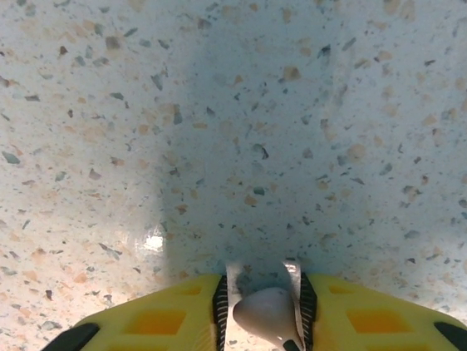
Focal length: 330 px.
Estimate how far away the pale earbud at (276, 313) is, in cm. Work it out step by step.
Actual span ≈ 1.3 cm
Edges: (263, 337), (288, 294)
Span in the image = sqrt((288 - 263)^2 + (337 - 294)^2) = 50 px
Distance = focal length * actual span / span in the image = 330 * 1.3 / 50 = 8.6 cm
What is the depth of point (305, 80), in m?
0.074
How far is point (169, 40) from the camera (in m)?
0.072
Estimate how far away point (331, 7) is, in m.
0.069
